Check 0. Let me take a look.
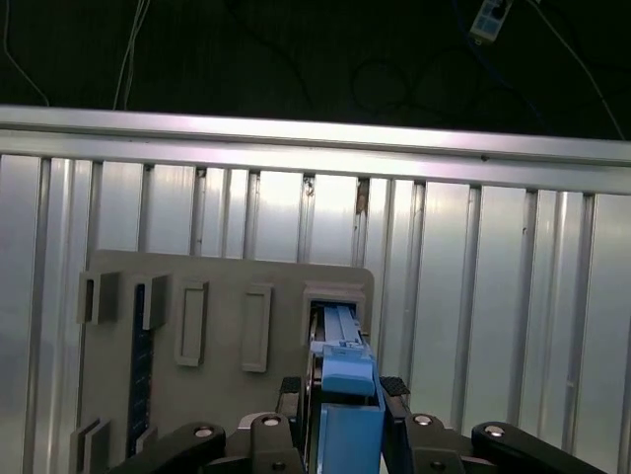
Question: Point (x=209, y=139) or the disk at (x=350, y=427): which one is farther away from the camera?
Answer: point (x=209, y=139)

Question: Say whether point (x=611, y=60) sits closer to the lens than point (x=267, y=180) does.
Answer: no

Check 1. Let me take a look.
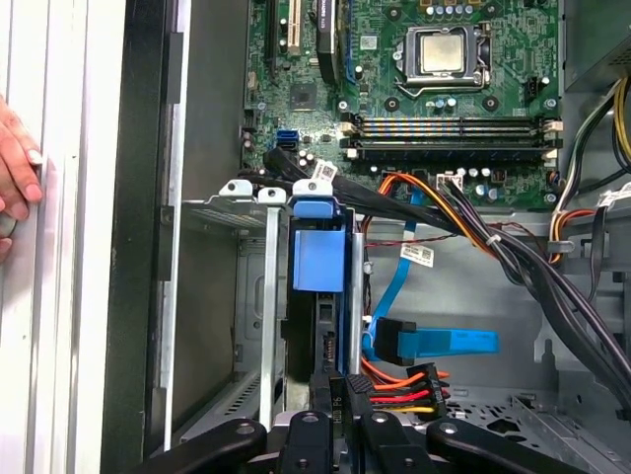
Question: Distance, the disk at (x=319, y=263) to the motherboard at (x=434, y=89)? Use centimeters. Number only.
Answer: 21.0

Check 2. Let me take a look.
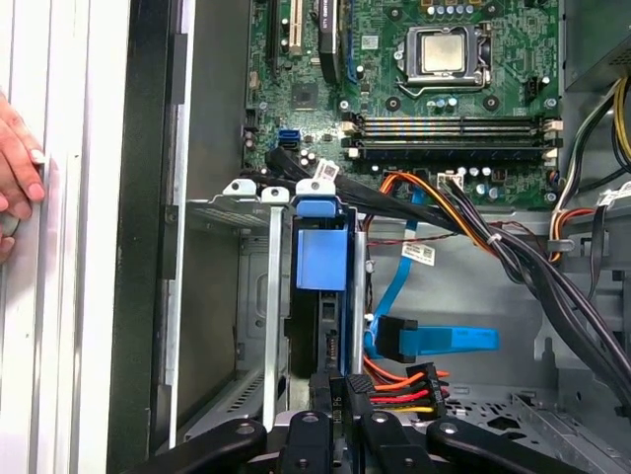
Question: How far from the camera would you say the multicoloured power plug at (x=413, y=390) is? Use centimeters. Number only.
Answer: 17.4

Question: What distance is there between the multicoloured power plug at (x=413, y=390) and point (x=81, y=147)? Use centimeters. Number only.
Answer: 36.0

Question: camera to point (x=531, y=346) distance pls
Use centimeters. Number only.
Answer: 30.6

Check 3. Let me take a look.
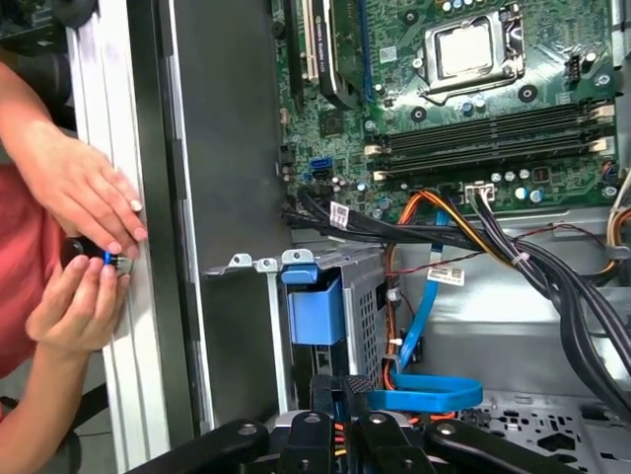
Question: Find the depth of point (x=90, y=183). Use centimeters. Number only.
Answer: 44.1

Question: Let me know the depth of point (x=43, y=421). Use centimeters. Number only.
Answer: 52.0

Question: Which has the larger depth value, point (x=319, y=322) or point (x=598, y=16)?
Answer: point (x=598, y=16)

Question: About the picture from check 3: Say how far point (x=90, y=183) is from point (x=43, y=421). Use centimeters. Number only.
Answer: 33.6

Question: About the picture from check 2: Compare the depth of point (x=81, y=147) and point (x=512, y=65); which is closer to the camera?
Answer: point (x=512, y=65)

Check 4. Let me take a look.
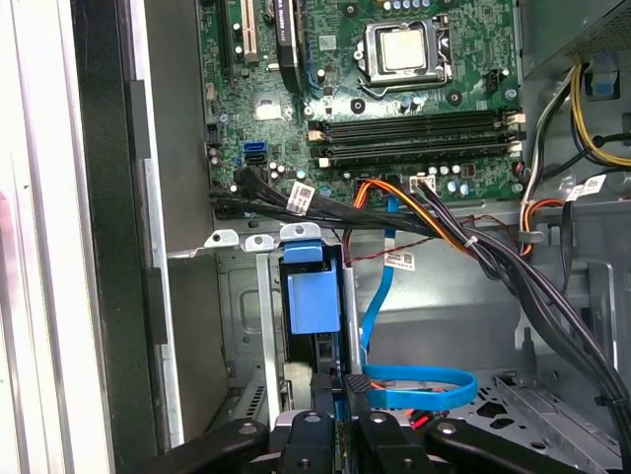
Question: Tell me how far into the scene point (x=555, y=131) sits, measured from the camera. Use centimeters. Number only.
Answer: 30.8

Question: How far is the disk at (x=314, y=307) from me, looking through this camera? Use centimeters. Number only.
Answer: 17.0

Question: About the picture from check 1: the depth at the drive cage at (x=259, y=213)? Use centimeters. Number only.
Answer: 19.1

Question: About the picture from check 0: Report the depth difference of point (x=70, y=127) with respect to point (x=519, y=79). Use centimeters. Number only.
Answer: -79.5

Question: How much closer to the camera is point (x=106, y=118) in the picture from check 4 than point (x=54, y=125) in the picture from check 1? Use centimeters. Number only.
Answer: 21.4

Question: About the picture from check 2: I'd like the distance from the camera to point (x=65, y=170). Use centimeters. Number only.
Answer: 36.4

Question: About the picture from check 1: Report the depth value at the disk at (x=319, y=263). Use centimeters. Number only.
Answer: 16.9

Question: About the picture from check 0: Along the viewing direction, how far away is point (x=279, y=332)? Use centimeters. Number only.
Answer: 27.6

